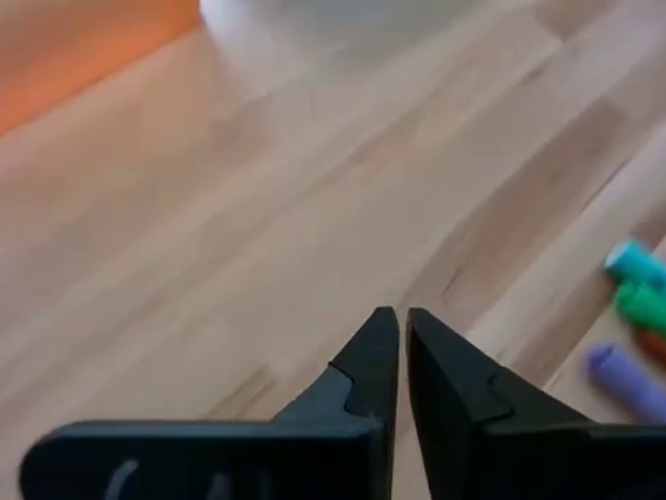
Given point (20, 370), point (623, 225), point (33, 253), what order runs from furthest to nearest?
point (623, 225)
point (33, 253)
point (20, 370)

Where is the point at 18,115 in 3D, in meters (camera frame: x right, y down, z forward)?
(-0.167, -0.072, 0.251)

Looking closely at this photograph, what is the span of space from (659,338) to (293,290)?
191 millimetres

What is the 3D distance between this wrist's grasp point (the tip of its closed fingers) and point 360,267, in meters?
0.127

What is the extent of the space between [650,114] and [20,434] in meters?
0.399

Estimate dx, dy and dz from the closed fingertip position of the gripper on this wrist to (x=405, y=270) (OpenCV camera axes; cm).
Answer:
(2.1, -0.9, 12.8)

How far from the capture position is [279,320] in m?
0.222

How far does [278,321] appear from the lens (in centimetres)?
22.2

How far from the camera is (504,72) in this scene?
11.64 inches

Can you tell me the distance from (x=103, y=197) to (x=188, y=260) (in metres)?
0.057

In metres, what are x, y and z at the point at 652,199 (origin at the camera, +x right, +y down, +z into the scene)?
(0.199, -0.032, 0.264)

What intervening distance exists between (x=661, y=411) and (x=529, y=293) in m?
0.081

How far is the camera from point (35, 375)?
0.675 ft

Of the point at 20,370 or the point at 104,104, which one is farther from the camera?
the point at 104,104

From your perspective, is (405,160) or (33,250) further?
(405,160)

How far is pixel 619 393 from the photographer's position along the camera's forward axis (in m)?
0.209

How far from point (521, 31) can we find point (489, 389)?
32.5cm

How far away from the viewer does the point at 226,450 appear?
0.035 m

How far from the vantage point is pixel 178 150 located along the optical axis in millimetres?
255

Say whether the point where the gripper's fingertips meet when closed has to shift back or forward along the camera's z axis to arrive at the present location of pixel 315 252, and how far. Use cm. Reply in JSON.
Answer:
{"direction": "forward", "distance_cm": 12.9}

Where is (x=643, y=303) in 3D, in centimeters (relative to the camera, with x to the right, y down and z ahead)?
(16.1, 2.8, 22.0)

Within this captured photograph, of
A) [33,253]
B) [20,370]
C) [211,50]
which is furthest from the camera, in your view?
[211,50]

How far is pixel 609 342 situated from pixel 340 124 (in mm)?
193

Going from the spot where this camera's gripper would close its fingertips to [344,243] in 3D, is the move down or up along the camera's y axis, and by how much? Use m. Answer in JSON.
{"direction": "up", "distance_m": 0.023}

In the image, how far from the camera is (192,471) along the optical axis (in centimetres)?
3.6

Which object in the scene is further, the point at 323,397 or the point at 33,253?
the point at 33,253

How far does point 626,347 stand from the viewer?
22.6 cm
